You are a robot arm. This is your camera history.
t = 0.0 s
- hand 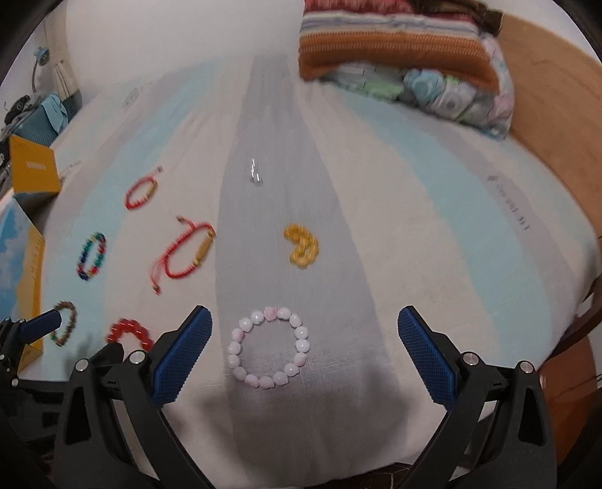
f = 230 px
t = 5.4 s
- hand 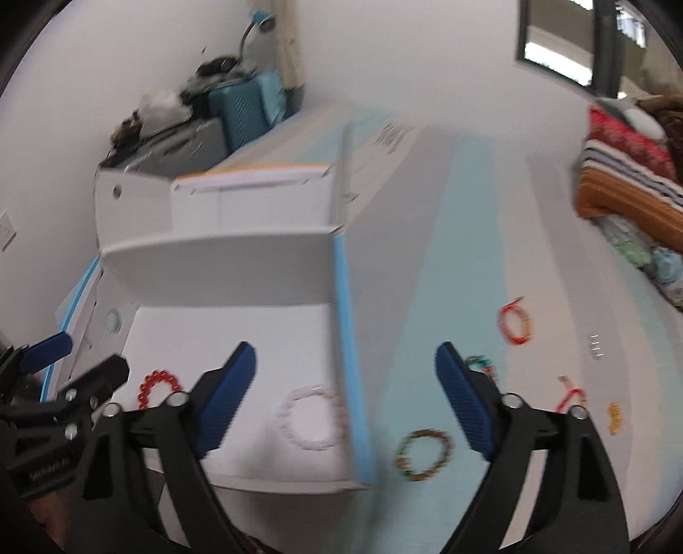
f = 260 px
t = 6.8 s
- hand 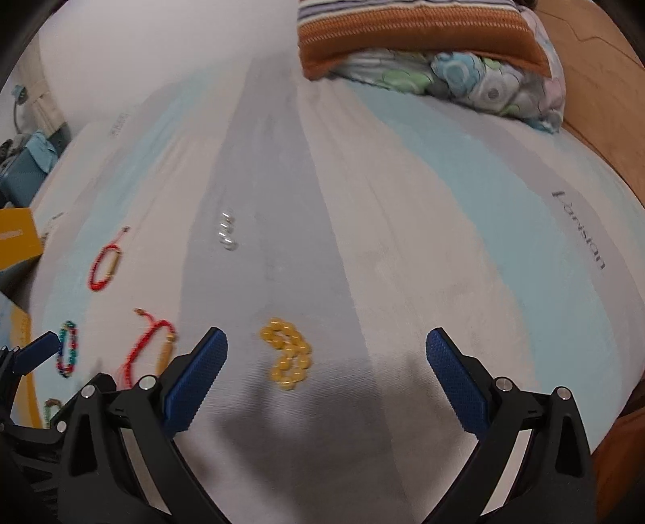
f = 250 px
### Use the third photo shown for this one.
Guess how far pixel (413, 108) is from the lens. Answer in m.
Somewhere near 0.440 meters.

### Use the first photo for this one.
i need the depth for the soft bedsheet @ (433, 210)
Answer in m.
Roughly 0.291 meters from the viewpoint.

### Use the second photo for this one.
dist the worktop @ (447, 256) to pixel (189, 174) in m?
~0.835 meters

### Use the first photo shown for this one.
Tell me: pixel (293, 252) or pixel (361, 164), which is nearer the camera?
Pixel (293, 252) is closer.

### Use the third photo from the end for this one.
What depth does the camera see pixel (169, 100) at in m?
Pixel (169, 100) sits about 0.564 meters away.

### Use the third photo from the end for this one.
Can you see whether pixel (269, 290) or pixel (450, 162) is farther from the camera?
That's pixel (450, 162).

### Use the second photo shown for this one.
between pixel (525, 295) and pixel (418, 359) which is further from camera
I think pixel (525, 295).

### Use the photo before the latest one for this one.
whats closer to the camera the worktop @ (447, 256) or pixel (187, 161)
The worktop @ (447, 256) is nearer.

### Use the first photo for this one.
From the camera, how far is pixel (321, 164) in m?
Roughly 0.337 meters from the viewpoint.

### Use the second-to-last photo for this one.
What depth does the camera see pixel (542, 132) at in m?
0.785 meters.

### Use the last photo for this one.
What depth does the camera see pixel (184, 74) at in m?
It's roughly 0.683 meters from the lens.

